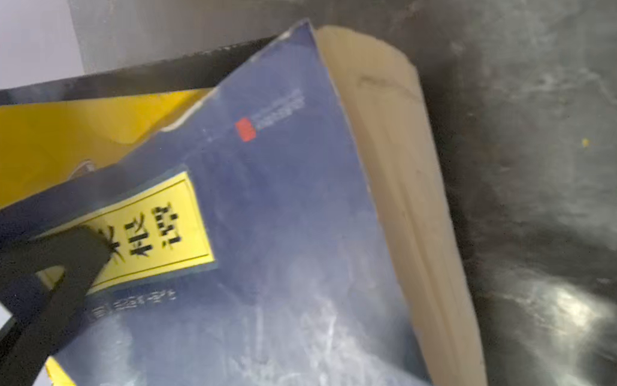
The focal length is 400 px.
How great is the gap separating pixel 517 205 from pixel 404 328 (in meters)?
0.041

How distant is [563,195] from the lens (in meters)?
0.084

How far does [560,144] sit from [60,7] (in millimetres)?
659

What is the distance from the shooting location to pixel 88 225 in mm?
187

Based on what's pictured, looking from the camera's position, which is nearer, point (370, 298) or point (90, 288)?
point (370, 298)

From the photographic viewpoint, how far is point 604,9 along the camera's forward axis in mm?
69

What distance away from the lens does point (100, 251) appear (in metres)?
0.184

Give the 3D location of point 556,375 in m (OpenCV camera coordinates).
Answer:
(0.065, 0.046, 0.094)

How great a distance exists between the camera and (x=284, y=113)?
0.335ft

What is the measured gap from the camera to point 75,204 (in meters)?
0.185

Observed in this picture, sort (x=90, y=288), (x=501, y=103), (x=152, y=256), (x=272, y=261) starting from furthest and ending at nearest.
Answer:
(x=90, y=288)
(x=152, y=256)
(x=272, y=261)
(x=501, y=103)

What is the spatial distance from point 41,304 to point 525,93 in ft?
0.621

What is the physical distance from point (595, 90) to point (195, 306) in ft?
0.456

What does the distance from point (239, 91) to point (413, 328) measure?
0.070 metres

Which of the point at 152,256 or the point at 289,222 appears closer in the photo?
the point at 289,222

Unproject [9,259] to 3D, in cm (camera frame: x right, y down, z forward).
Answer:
(-10.4, 2.3, 17.9)

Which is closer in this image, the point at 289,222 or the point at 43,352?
the point at 289,222

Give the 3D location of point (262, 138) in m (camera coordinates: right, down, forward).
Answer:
(-0.010, -0.013, 0.110)

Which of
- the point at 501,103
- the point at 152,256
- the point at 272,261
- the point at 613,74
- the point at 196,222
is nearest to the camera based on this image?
the point at 613,74

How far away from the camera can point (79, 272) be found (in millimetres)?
185

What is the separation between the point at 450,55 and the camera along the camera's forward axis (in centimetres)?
10.4

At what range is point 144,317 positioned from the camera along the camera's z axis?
17.7cm

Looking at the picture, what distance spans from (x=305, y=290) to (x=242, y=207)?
0.095ft
